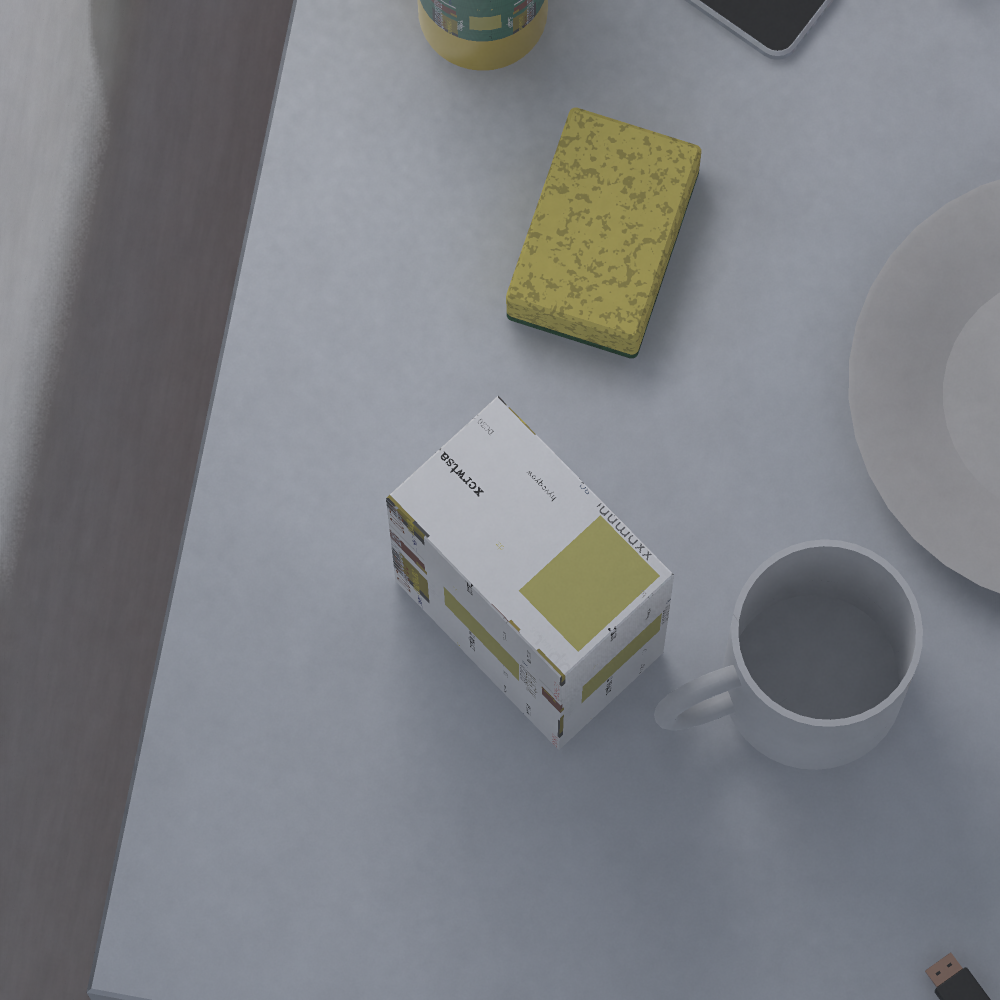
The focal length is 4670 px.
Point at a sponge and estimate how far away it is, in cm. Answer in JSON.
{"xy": [603, 232], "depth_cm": 209.7}
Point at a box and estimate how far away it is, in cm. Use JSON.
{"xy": [529, 572], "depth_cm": 193.4}
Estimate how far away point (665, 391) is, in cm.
211.3
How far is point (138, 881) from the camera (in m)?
2.060
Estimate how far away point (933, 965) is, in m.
2.043
